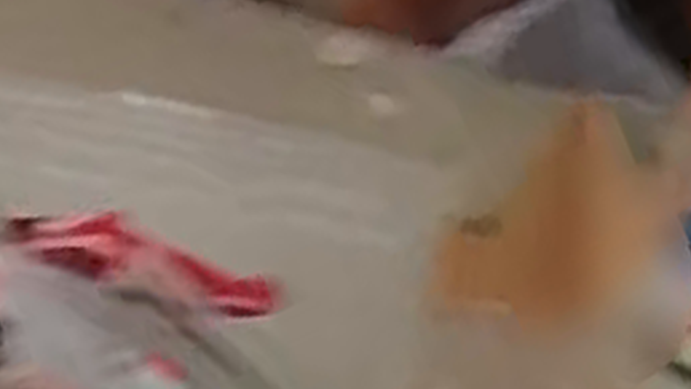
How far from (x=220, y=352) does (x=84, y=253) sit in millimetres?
101

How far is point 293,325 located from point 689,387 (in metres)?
0.266

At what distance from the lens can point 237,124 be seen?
86.5 cm

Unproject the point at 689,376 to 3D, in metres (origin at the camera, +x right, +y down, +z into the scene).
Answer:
(0.112, 0.059, 0.538)

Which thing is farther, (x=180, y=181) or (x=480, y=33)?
(x=480, y=33)

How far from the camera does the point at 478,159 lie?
2.776 ft

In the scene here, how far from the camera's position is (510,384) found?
0.746m

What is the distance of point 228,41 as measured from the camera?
2.972 ft

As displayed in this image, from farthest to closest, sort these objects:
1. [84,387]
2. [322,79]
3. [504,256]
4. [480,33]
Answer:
[480,33]
[322,79]
[504,256]
[84,387]

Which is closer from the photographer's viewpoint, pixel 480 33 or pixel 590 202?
pixel 590 202

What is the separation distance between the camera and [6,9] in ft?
3.077

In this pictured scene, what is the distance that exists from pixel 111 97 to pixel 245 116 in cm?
7.3

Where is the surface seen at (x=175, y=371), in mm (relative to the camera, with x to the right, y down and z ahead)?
(-72, 75, 703)

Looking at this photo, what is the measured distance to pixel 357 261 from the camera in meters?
0.800

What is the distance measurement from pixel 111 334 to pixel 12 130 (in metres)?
0.178

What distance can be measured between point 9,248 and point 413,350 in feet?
0.665

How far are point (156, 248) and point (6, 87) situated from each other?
0.138 meters

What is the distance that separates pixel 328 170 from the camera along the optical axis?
841 millimetres

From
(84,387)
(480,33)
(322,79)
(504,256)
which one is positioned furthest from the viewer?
(480,33)

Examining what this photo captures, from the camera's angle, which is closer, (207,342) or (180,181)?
(207,342)

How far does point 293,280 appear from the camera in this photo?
2.587ft

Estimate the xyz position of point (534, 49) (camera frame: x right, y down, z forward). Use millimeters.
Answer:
(120, -92, 1046)

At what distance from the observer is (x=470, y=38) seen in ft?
3.429
